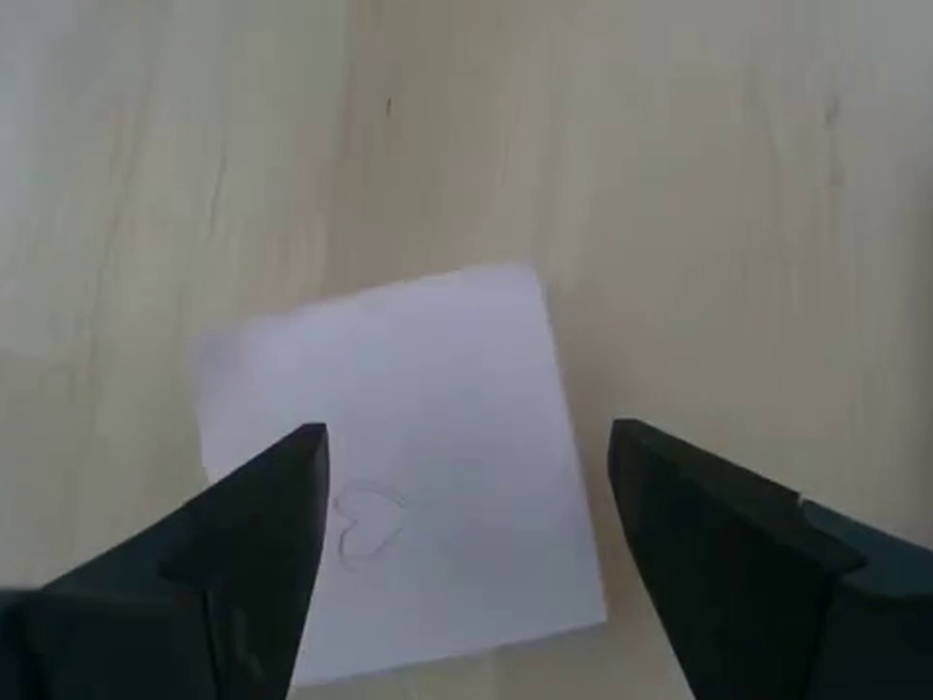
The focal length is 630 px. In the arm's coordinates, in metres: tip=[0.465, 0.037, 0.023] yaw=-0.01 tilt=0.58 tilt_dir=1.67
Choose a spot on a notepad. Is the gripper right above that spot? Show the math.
Notepad: at (413, 362)
Where the gripper would land: (474, 456)
Error right in the picture ≈ -0.012 m
Error up in the picture ≈ 0.018 m
Picture right, in the arm's axes = (cos(yaw), sin(yaw)) = (cos(-0.01), sin(-0.01)) = (1.000, -0.010)
Picture up, in the arm's axes = (-sin(yaw), cos(yaw)) = (0.010, 1.000)
Move = error right × picture right + error up × picture up = -0.012 × (1.000, -0.010) + 0.018 × (0.010, 1.000) = (-0.012, 0.018) m
Goal = tip + move = (0.465, 0.037) + (-0.012, 0.018) = (0.453, 0.055) m
Length of the move = √((-0.012)² + 0.018²) = 0.022 m
Lined up (within 0.02 m)? 0.022 ≥ 0.02, so no
